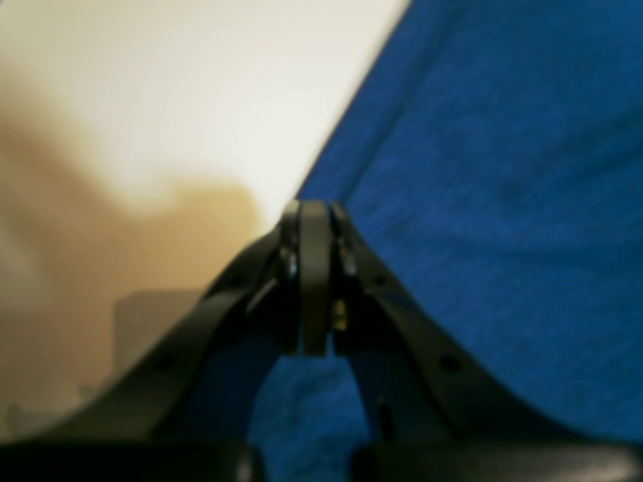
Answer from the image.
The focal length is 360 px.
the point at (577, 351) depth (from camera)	6.0 in
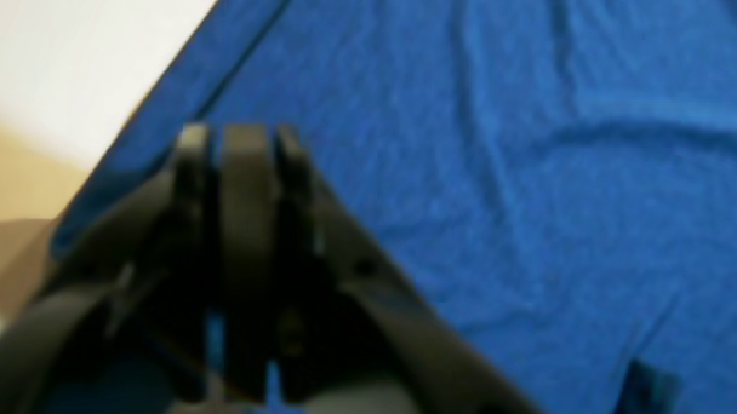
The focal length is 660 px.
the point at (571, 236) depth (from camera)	12.9 in
